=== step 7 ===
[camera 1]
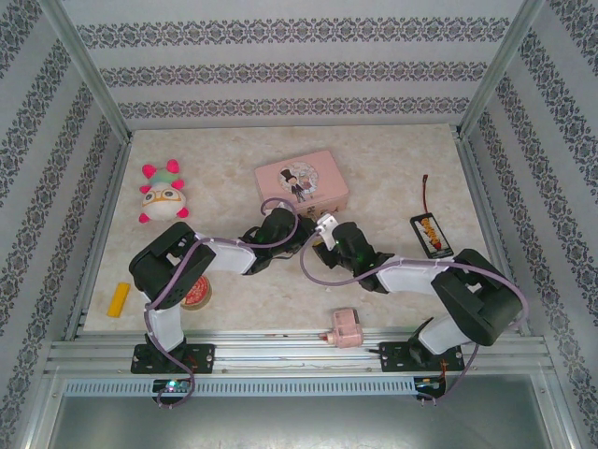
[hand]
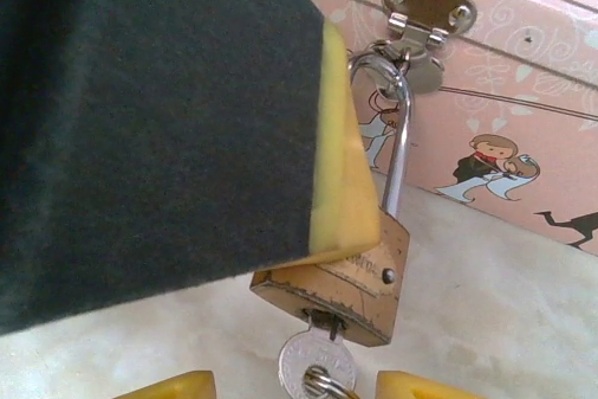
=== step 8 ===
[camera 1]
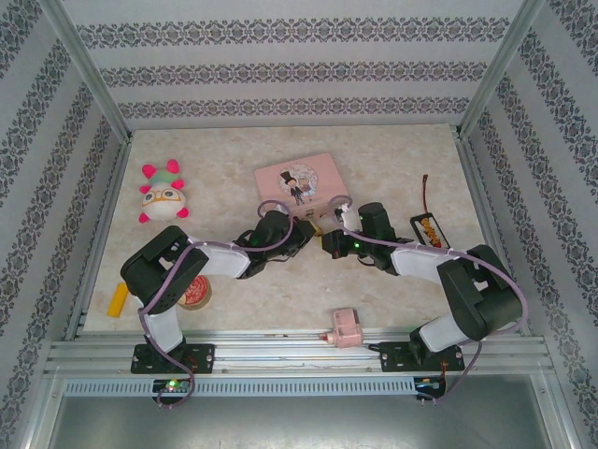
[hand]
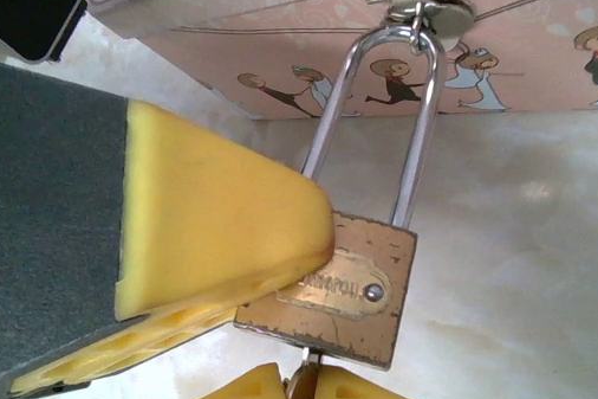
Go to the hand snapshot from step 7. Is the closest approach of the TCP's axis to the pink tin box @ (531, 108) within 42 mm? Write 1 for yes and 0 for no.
0
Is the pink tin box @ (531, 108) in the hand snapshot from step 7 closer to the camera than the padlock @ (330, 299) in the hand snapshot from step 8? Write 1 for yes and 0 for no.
0
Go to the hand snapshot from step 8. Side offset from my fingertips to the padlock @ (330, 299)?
6 mm right
